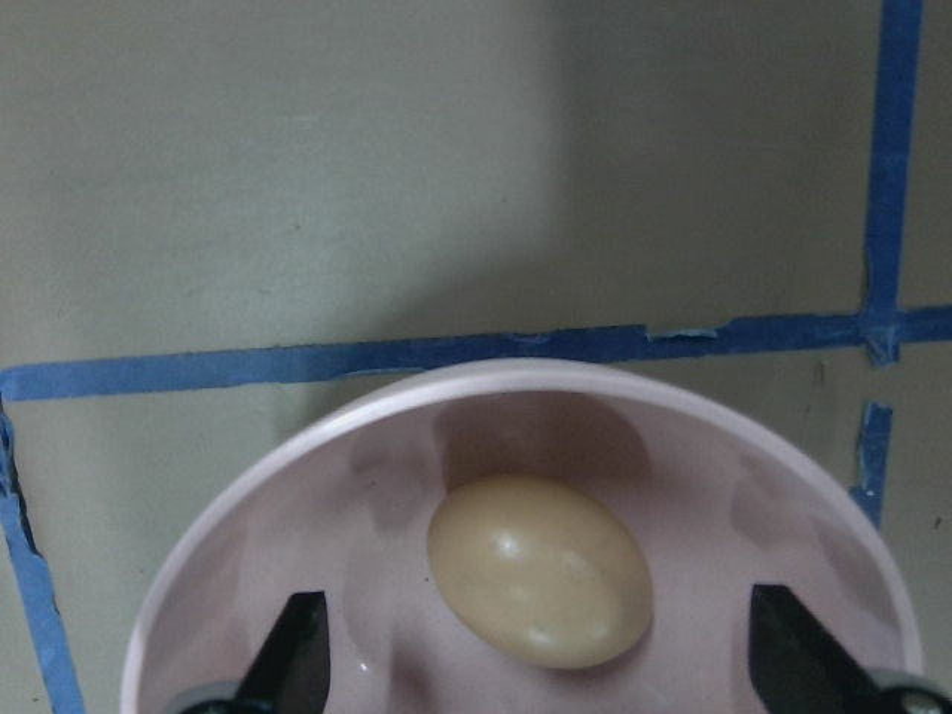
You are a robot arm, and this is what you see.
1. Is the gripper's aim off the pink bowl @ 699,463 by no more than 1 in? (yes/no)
no
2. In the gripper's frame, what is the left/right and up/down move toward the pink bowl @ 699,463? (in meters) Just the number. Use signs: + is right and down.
0.042, -0.031
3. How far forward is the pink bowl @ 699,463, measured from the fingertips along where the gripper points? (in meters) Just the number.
0.013
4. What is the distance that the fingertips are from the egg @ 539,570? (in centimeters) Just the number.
1.0
